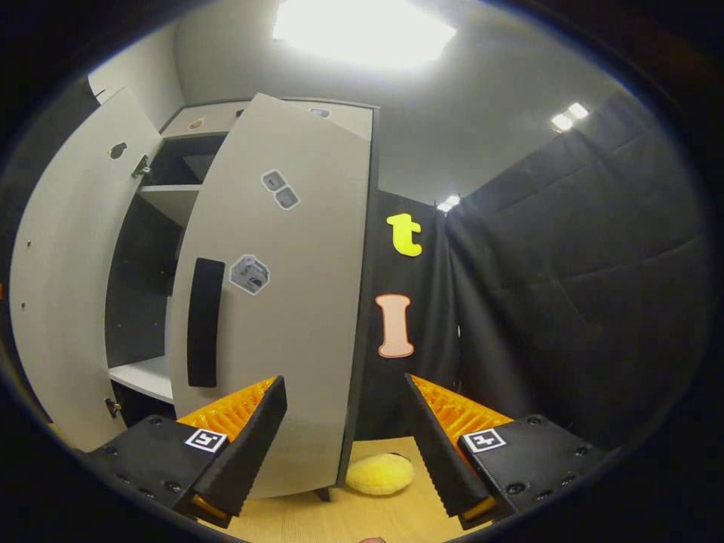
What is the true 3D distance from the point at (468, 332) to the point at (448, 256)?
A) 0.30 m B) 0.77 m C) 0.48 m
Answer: C)
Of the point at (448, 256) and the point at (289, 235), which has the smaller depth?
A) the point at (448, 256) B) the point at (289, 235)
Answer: B)
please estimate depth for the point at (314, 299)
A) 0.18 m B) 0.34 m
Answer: B)
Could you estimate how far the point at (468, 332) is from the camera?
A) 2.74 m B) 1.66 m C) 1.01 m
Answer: C)
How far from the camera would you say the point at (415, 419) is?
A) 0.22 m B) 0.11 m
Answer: B)
